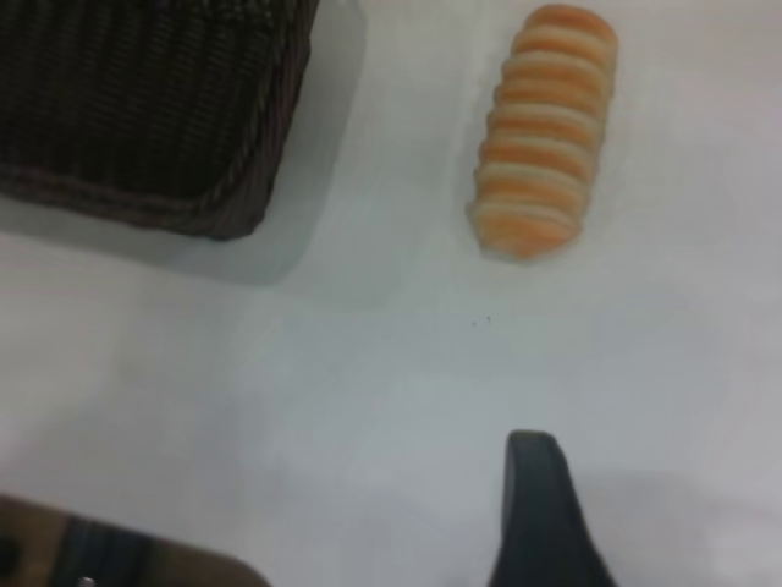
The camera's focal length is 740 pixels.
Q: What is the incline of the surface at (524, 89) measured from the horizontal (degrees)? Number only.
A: 23
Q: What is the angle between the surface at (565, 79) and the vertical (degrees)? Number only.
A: 85
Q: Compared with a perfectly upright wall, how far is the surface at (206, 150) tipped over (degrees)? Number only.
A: 88
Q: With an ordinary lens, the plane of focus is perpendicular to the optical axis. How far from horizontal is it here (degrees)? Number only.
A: 16
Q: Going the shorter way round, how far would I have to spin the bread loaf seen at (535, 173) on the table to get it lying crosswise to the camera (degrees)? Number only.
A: 76
